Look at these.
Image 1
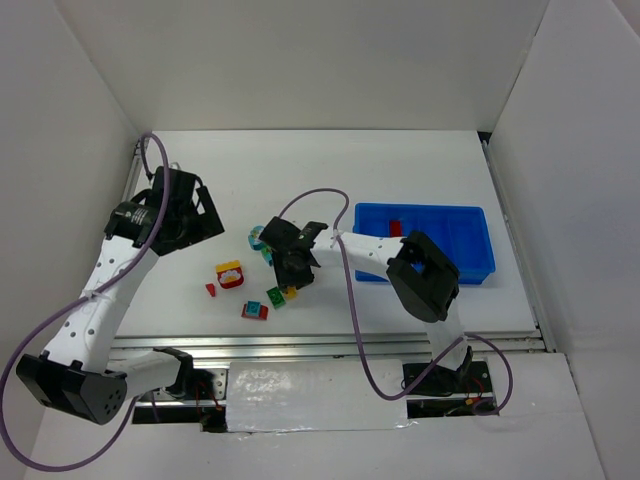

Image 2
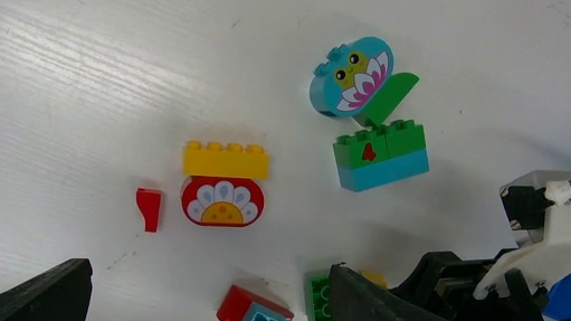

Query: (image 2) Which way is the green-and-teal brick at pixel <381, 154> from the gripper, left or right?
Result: right
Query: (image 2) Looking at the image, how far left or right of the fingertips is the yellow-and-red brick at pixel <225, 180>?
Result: right by 0.5 centimeters
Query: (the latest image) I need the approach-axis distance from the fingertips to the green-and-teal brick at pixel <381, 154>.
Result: around 17.7 centimeters
